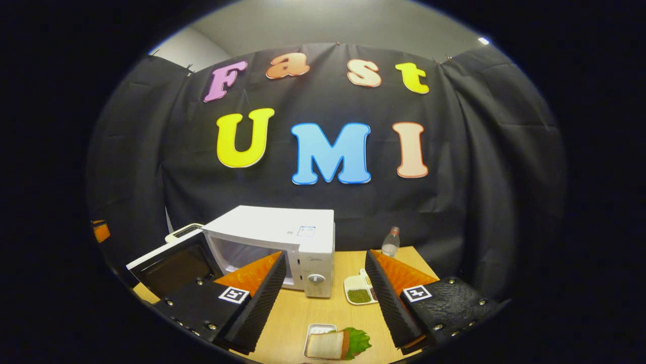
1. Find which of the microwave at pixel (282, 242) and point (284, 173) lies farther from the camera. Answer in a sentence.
Of the microwave at pixel (282, 242) and point (284, 173), the more remote from the camera is point (284, 173).
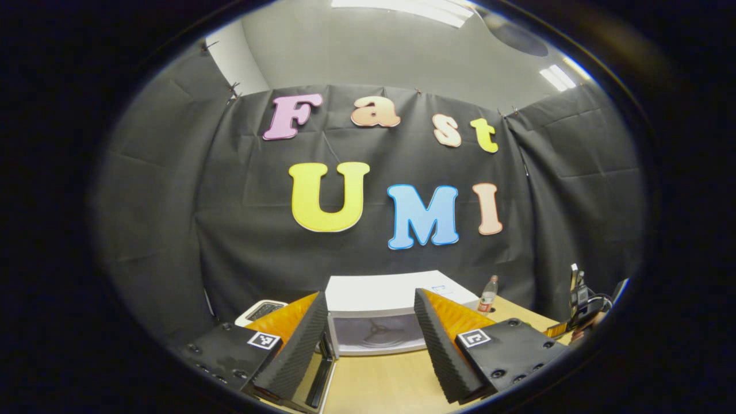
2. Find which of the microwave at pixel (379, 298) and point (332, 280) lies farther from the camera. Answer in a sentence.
Of the microwave at pixel (379, 298) and point (332, 280), the more remote from the camera is point (332, 280).
